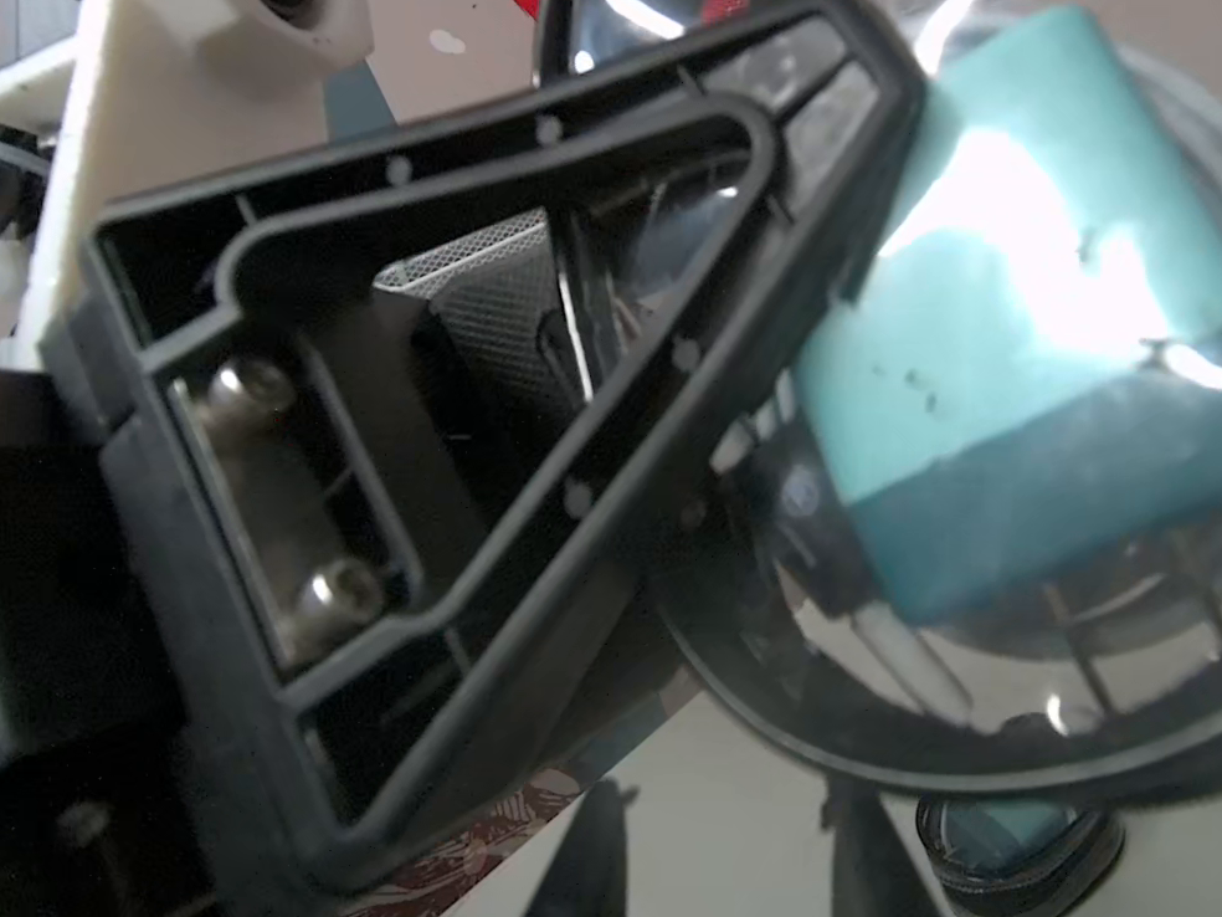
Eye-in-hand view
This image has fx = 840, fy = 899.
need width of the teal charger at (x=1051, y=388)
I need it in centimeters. 3.9 centimeters
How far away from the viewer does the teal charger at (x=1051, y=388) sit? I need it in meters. 0.072 meters
